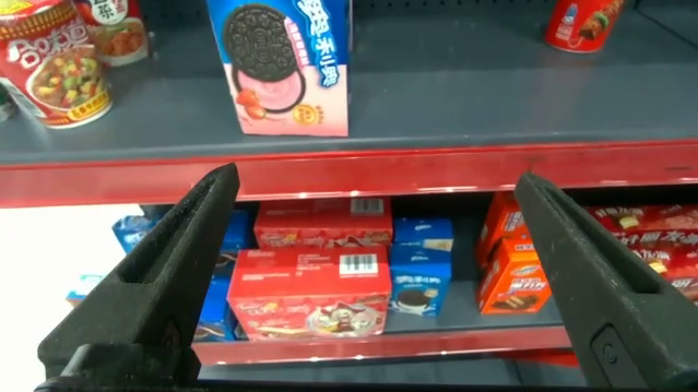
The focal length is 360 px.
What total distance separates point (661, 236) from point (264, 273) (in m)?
0.687

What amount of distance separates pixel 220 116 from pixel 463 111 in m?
0.236

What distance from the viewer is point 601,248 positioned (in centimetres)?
8.7

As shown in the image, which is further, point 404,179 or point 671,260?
point 671,260

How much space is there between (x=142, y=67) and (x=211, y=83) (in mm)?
103

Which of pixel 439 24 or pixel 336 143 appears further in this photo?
pixel 439 24

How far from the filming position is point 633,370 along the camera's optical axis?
70 mm

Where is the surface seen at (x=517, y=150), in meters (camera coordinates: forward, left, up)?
(0.316, -0.148, 0.040)

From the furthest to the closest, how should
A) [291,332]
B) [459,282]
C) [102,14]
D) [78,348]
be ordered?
1. [459,282]
2. [291,332]
3. [102,14]
4. [78,348]

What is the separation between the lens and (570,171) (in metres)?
0.327

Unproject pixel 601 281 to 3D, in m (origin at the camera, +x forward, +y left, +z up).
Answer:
(0.079, -0.056, -0.019)

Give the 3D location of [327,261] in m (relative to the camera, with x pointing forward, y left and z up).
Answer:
(0.560, 0.034, -0.103)

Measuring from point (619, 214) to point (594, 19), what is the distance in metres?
0.400

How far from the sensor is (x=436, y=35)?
18.41 inches

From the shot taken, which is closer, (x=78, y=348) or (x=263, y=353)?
(x=78, y=348)

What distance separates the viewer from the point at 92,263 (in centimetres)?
66.7

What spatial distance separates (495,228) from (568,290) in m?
0.543

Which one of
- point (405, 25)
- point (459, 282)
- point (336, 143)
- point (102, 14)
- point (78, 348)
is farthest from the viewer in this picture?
point (459, 282)

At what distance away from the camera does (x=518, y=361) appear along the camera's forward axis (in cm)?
95.7

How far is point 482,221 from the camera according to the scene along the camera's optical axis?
768 mm

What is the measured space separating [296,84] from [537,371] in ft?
3.325

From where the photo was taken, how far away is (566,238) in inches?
3.66

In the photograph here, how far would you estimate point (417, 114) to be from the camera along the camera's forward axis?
0.343 meters
